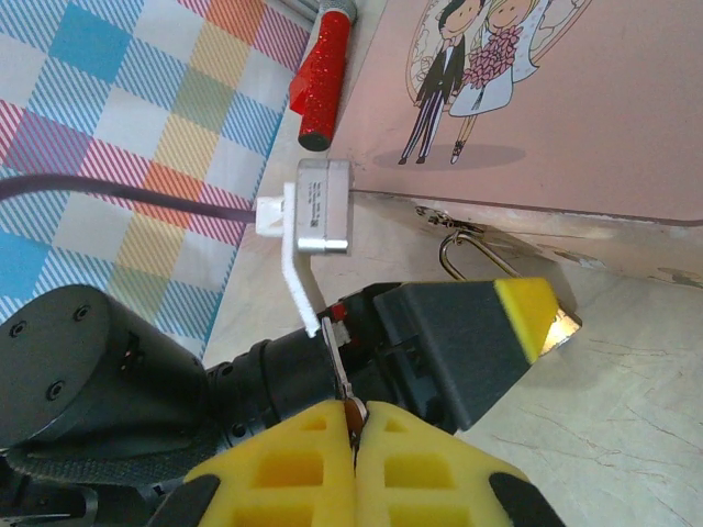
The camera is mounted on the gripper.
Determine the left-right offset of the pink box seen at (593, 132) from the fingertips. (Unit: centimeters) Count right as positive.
7.3

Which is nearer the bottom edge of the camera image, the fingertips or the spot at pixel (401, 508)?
the spot at pixel (401, 508)

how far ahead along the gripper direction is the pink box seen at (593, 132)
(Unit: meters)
0.067

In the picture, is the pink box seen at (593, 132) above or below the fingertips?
above

